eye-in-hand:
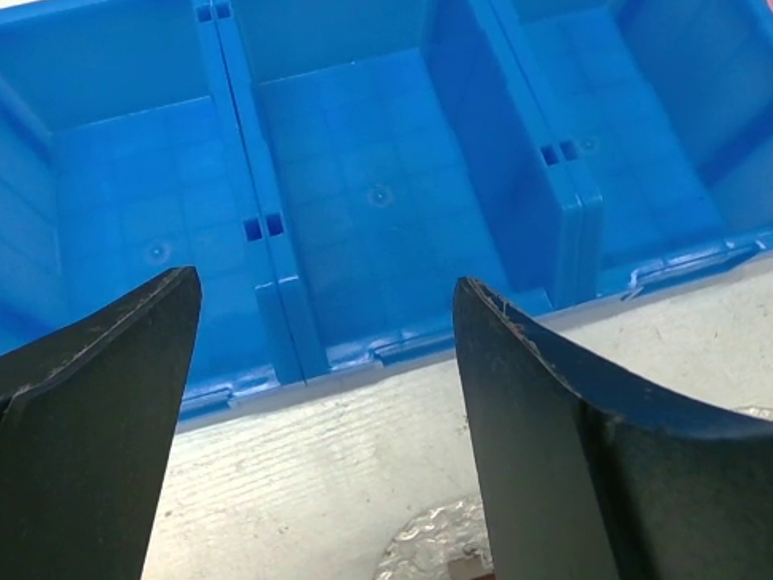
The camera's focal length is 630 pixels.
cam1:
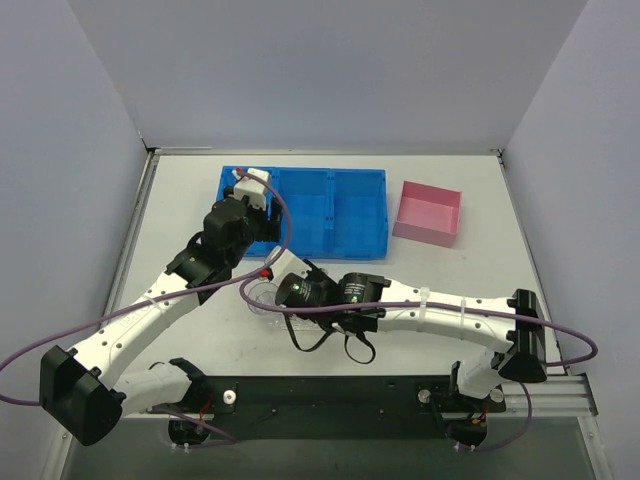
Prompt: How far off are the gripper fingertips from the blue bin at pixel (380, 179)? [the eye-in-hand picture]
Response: 285 millimeters.

